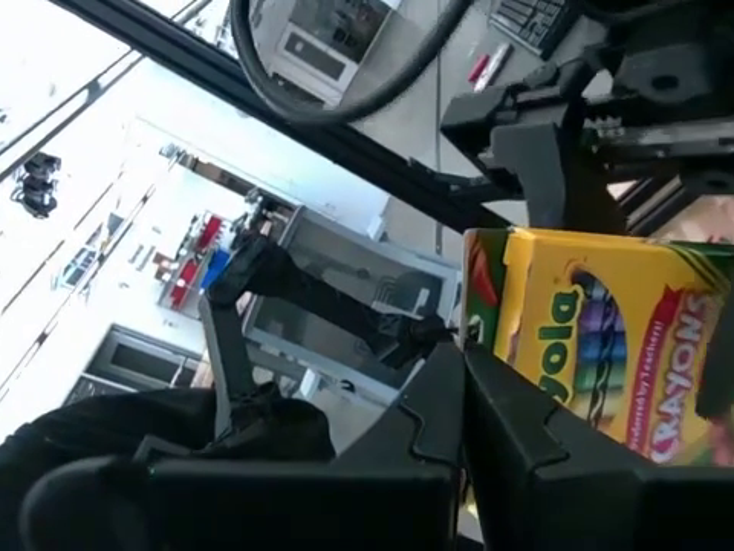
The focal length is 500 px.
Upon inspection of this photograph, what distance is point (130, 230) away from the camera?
4298 mm

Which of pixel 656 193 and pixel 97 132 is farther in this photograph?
pixel 97 132

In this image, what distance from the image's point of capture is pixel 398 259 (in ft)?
5.949

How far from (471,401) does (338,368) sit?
172.2cm

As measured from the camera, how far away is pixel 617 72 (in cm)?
15.4

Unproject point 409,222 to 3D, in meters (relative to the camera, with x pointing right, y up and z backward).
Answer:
(0.357, 0.435, -4.102)

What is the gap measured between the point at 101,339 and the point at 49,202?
1160mm

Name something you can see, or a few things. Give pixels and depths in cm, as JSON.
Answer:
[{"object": "box", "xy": [620, 360], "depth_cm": 11.6}]

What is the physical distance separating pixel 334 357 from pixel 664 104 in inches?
65.94

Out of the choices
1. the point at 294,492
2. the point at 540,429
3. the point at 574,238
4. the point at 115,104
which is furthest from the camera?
the point at 115,104

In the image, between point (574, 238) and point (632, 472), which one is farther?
point (574, 238)

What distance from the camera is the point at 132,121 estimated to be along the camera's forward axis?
13.665 feet

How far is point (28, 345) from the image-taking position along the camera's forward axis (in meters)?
4.193

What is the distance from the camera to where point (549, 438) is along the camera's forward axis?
0.062 m

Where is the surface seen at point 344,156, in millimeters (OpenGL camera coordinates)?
(-23, 128, -544)

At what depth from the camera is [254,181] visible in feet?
13.906

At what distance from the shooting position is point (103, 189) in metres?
4.222

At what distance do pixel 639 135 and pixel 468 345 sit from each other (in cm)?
10.9
